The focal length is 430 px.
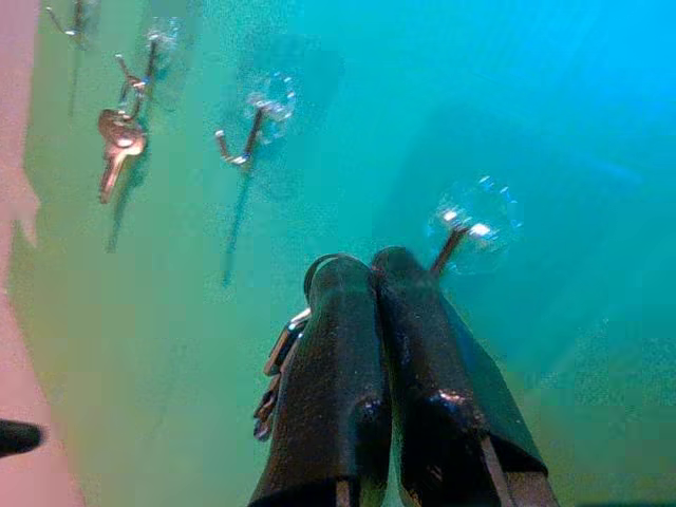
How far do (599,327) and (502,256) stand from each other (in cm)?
2.7

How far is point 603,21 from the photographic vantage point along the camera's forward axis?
3.63 inches

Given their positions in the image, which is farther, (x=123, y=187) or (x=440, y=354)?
(x=123, y=187)

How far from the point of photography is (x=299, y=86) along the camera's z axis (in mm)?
152

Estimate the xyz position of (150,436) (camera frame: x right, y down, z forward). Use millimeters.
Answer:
(-107, 108, 244)

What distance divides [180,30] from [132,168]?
0.079 m

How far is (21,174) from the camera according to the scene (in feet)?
1.242

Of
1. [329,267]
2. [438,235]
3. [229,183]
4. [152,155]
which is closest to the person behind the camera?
[329,267]

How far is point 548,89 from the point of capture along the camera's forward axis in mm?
100

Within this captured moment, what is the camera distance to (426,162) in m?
0.121

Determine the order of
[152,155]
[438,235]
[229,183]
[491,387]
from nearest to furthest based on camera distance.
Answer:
[491,387], [438,235], [229,183], [152,155]

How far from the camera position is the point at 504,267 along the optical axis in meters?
0.108

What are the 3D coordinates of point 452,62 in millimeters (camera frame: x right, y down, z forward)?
(31, -50, 114)

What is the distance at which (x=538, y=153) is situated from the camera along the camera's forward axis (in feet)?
0.335

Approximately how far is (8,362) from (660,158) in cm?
50.0

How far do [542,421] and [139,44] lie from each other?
0.246 metres

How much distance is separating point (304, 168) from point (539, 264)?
0.279ft

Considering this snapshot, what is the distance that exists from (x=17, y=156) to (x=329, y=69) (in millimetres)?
374

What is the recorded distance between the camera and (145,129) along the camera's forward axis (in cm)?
22.5

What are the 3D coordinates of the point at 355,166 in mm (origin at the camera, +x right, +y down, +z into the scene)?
(6, -27, 139)

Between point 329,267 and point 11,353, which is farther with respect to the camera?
point 11,353

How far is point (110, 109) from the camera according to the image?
0.744ft

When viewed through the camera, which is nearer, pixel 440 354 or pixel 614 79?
pixel 440 354
